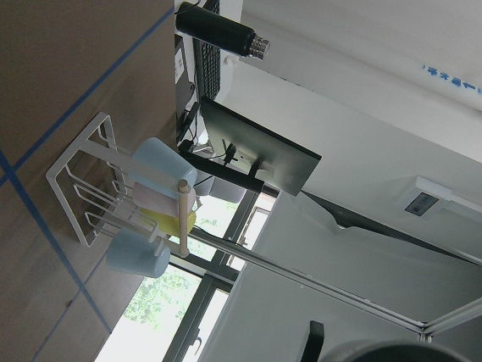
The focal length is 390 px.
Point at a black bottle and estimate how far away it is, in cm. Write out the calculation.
Position in the image: (206, 25)
Endpoints: (216, 46), (227, 19)
Apparent span = √((227 - 216)² + (46 - 19)²) = 29 px
Physical span ≈ 6.7 cm
Depth = focal length × physical span / apparent span = 390 × 6.7 / 29 = 90.1 cm
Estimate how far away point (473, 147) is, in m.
2.275
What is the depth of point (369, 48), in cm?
231.3
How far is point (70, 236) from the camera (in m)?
0.661
